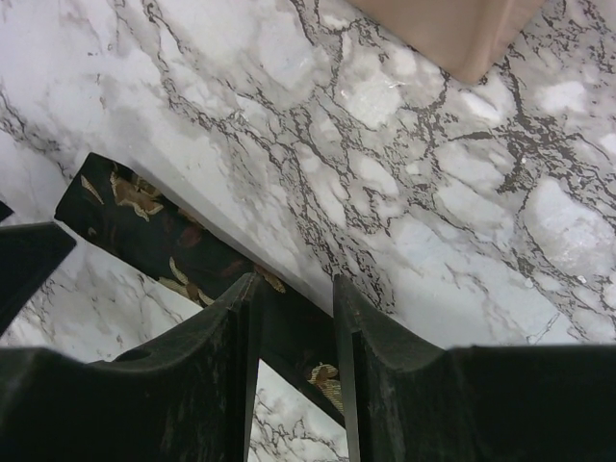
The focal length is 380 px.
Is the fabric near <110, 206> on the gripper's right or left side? left
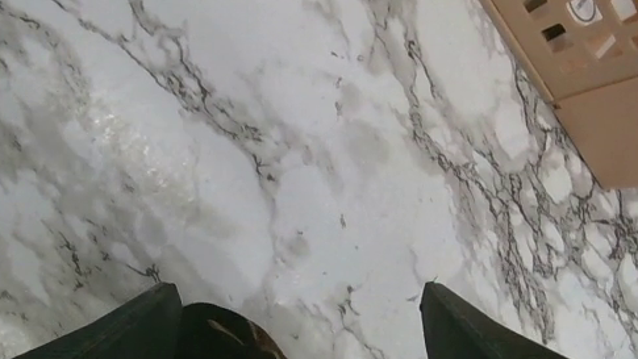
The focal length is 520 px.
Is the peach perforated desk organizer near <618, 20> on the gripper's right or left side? right
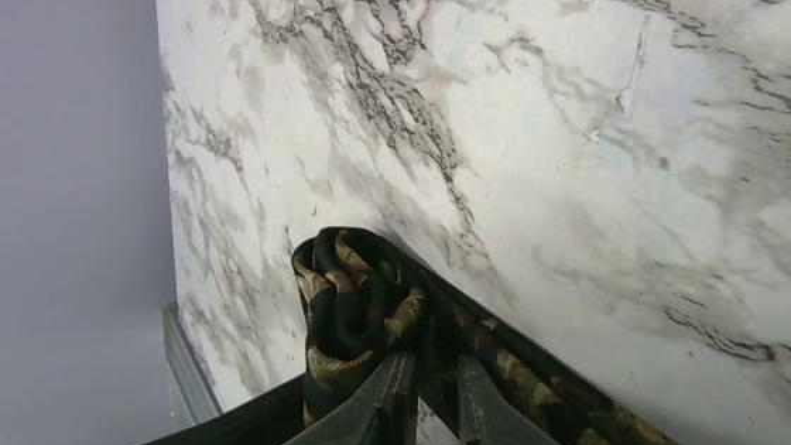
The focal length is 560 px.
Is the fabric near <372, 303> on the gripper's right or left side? left
